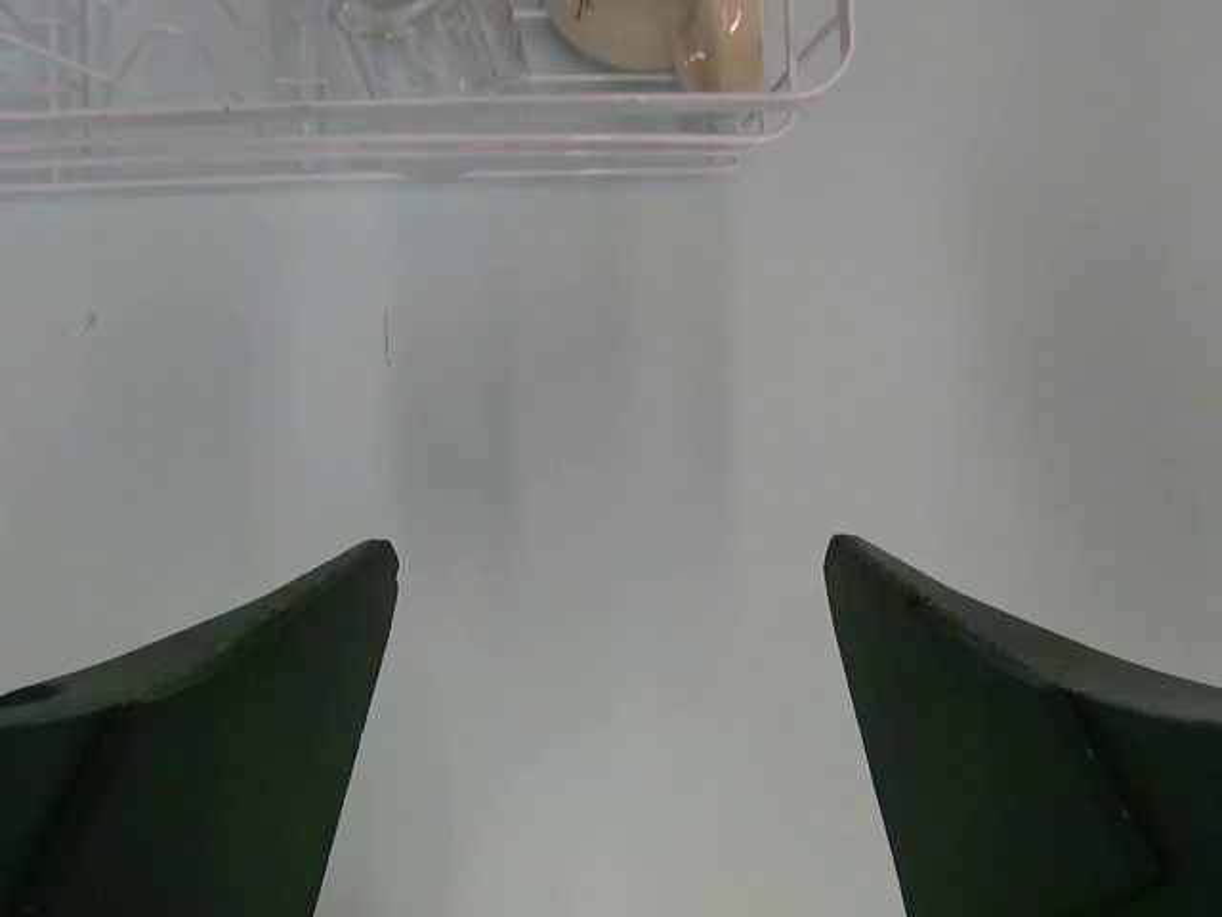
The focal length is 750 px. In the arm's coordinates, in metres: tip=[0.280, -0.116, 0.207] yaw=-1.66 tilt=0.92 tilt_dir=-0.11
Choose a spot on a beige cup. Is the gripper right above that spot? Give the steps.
Beige cup: pixel (640, 29)
Spot straight below the gripper: (605, 518)
Error right in the image ≈ 0.015 m
Error up in the image ≈ 0.199 m
Image right, in the arm's axes = (cos(yaw), sin(yaw)) = (cos(-1.66), sin(-1.66)) = (-0.089, -0.996)
Image up, in the arm's axes = (-sin(yaw), cos(yaw)) = (0.996, -0.089)
Move = error right × image right + error up × image up = 0.015 × (-0.089, -0.996) + 0.199 × (0.996, -0.089) = (0.197, -0.033) m
New position = tip + move = (0.280, -0.116) + (0.197, -0.033) = (0.477, -0.149) m
Length of the move = √(0.197² + (-0.033)²) = 0.200 m
Lined up (within 0.02 m)? 0.200 ≥ 0.02, so no
